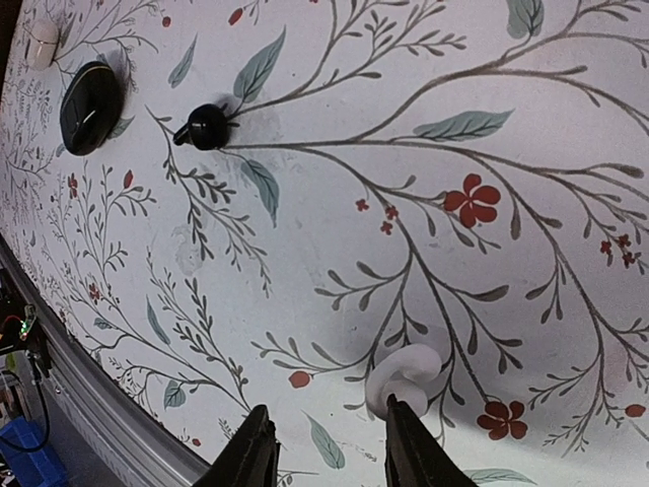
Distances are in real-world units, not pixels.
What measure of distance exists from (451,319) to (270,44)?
0.372 ft

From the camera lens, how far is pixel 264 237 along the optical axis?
4.93 inches

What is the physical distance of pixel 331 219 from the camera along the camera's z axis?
112 millimetres

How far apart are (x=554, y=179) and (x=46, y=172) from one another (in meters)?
0.335

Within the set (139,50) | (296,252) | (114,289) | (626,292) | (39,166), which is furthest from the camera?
(39,166)

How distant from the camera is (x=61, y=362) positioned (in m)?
0.273

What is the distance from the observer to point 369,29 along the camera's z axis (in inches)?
3.77

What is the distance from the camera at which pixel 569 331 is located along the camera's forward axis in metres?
0.083

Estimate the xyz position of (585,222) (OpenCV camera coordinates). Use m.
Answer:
(0.072, -0.005, 0.077)

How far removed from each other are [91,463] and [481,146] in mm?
514

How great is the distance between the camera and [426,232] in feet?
0.324

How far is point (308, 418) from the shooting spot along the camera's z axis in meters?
0.130

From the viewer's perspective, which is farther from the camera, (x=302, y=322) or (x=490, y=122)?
(x=302, y=322)

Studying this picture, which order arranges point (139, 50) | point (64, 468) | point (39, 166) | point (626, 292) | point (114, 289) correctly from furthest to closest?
point (64, 468) → point (39, 166) → point (114, 289) → point (139, 50) → point (626, 292)

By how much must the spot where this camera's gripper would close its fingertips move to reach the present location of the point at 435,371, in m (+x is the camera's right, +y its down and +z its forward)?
(0.034, -0.010, 0.010)

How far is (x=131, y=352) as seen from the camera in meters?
0.188

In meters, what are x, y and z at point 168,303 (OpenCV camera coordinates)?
(-0.078, 0.031, 0.158)

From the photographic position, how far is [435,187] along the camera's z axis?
0.096m

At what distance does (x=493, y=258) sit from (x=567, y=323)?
0.031 meters

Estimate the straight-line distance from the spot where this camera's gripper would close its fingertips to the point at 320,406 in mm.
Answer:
35

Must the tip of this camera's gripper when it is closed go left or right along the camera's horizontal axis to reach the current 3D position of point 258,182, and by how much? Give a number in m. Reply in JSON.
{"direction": "left", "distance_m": 0.026}

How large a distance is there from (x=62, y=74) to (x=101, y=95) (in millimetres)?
117

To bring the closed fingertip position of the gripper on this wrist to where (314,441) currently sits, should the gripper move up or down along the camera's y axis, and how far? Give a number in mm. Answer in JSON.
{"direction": "down", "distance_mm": 33}

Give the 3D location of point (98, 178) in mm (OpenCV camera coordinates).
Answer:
(-138, -39, 177)

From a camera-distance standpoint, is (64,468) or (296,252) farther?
(64,468)

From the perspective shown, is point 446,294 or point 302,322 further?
point 302,322

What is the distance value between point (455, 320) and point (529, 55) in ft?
0.268
